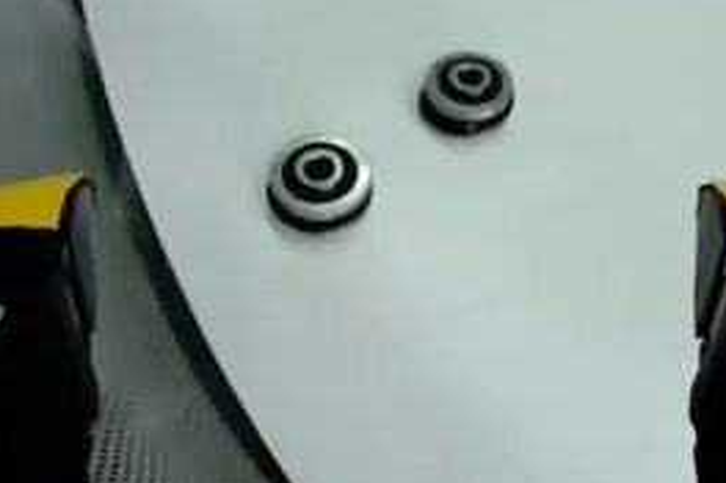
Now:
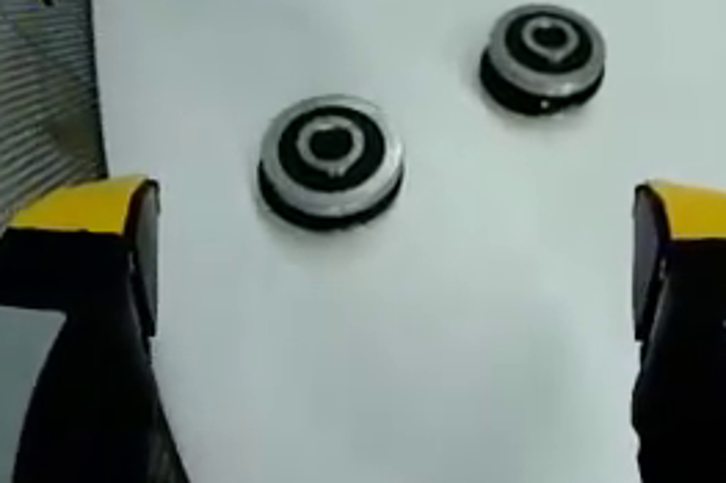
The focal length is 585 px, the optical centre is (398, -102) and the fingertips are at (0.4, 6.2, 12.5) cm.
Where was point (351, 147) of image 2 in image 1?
[334, 170]
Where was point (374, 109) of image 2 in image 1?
[345, 141]
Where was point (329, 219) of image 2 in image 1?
[323, 223]
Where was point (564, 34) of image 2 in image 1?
[481, 74]
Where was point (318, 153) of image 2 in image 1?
[311, 176]
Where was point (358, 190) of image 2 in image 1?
[341, 200]
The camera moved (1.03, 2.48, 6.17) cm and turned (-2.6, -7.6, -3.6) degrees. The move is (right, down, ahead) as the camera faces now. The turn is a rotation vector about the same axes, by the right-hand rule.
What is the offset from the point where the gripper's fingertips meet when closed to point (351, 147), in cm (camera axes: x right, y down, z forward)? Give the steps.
Same point in image 1: (334, 170)
Lens distortion: too large to triangulate
Depth: about 15.8 cm
Right of the camera: about -1.3 cm
Down from the camera: about 7.2 cm
From the fingertips = (right, down, depth) - fingertips = (-1.3, 7.2, 15.8) - (0.4, 6.2, 12.5) = (-1.7, 1.0, 3.3) cm
Between the fingers? no
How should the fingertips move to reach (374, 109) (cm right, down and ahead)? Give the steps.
Same point in image 1: (345, 141)
Lens distortion: too large to triangulate
Depth: about 17.3 cm
Right of the camera: about -0.7 cm
Down from the camera: about 6.5 cm
From the fingertips = (right, down, depth) - fingertips = (-0.7, 6.5, 17.3) - (0.4, 6.2, 12.5) = (-1.1, 0.3, 4.8) cm
Between the fingers? no
